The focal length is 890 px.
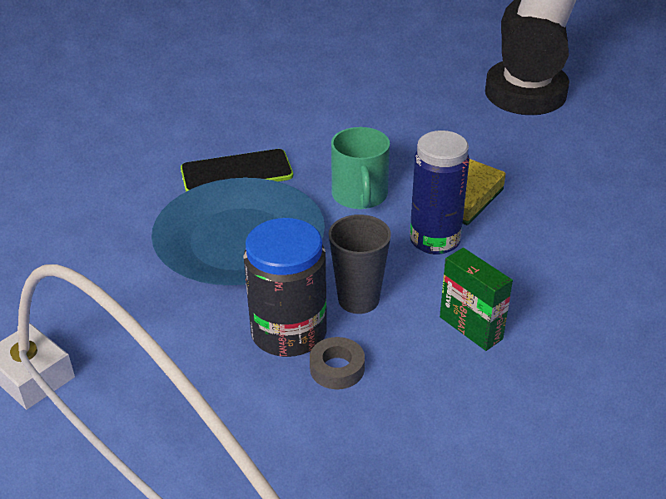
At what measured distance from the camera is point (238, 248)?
1.12m

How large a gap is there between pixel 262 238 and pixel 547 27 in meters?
0.61

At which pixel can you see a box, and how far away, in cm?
(475, 298), 96.0 cm

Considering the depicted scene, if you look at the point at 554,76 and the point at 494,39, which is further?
the point at 494,39

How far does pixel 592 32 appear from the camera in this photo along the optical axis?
158.8 cm

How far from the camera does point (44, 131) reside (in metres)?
1.35

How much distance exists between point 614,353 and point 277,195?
478 millimetres

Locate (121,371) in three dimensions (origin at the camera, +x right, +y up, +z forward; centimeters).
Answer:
(-23.2, -13.4, 97.0)

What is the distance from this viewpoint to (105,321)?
1.03 meters

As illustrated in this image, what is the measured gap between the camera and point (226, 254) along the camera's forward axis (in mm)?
1115

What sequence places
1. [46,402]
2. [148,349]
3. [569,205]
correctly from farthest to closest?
1. [569,205]
2. [46,402]
3. [148,349]

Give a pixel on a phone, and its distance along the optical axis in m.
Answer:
(238, 168), 1.254 m

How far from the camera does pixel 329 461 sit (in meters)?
0.88

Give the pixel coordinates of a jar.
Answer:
[285,286]

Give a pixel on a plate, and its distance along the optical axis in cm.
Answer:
[223, 224], 116.1 cm

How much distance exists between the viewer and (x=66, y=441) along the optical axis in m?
0.90

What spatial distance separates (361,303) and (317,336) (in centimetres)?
7.5

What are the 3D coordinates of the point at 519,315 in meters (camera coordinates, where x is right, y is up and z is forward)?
(0.218, -0.077, 1.032)

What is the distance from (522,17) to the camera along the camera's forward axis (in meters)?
1.31

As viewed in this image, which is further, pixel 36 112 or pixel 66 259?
pixel 36 112

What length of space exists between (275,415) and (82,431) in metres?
0.25
